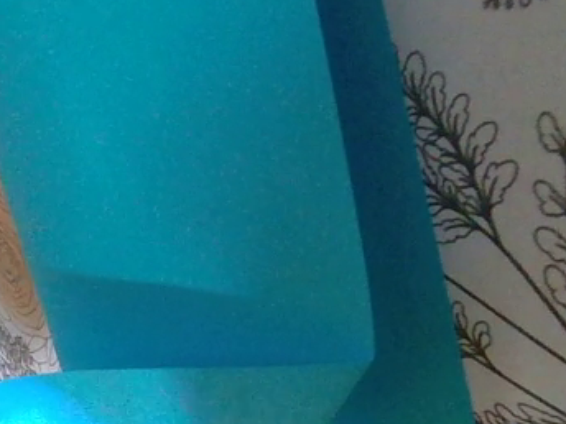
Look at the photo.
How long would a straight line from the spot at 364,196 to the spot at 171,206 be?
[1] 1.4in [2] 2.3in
[1] 1.4in
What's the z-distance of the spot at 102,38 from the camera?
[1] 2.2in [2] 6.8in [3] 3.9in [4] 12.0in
[3] 3.9in
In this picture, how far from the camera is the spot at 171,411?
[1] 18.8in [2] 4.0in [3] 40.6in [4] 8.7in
[2] 4.0in
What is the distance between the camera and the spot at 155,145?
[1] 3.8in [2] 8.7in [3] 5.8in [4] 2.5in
[1] 3.8in
